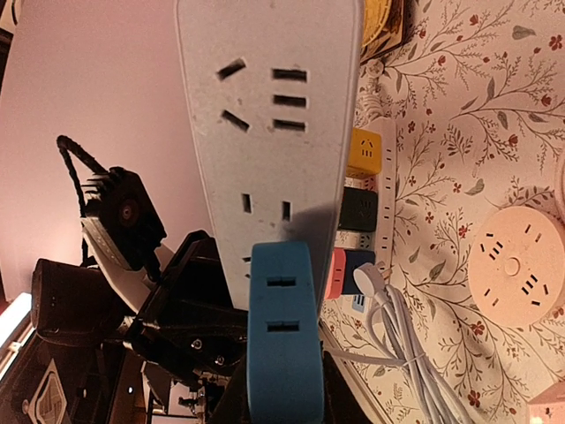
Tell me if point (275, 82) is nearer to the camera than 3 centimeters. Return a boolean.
false
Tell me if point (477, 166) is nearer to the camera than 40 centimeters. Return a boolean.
true
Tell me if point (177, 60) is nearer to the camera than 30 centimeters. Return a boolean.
false
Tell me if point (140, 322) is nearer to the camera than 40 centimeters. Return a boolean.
true
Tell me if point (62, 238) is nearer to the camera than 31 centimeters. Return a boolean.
false
